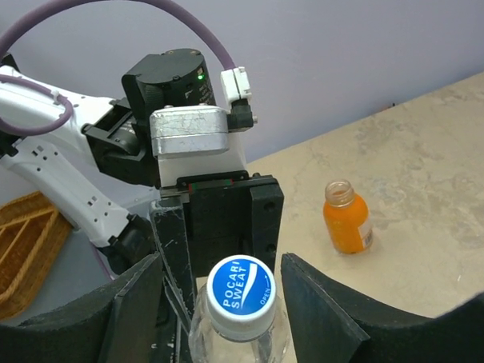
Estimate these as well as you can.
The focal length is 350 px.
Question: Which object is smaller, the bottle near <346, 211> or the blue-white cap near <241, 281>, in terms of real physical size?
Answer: blue-white cap

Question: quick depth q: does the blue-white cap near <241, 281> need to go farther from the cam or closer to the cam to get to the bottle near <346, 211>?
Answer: farther

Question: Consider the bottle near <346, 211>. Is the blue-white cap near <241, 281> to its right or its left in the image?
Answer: left

